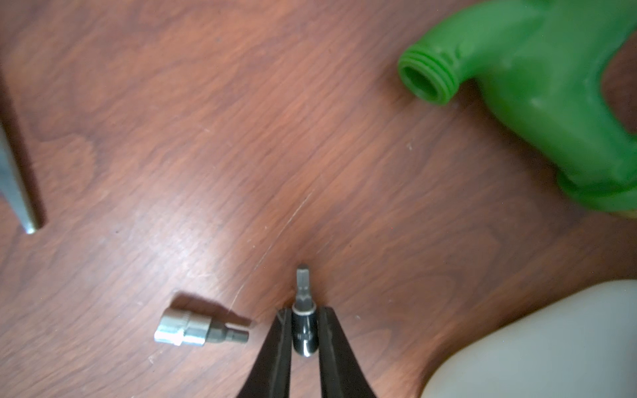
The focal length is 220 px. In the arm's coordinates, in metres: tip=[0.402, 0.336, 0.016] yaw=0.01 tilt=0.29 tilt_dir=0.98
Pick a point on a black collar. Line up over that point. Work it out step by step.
Black collar: at (304, 331)
Spot straight below the gripper: (309, 322)
Gap right in the picture ≈ -0.003 m
Gap up in the picture ≈ 0.005 m, after correcting for the viewing angle (in raw pixels, the point is below the landing spot)
Picture right, in the arm's axes = (cos(yaw), sin(yaw)) = (cos(0.01), sin(0.01)) = (1.000, 0.010)
Picture up, in the arm's axes = (-sin(yaw), cos(yaw)) = (-0.010, 1.000)
Move = gap right × picture right + gap up × picture up = -0.003 × (1.000, 0.010) + 0.005 × (-0.010, 1.000) = (-0.003, 0.005) m
Goal = tip + move = (0.402, 0.336) + (-0.003, 0.005) = (0.399, 0.341) m
Distance to move = √((-0.003)² + 0.005²) = 0.006 m
Lined up before moving (within 0.02 m)? 0.006 < 0.02, so yes
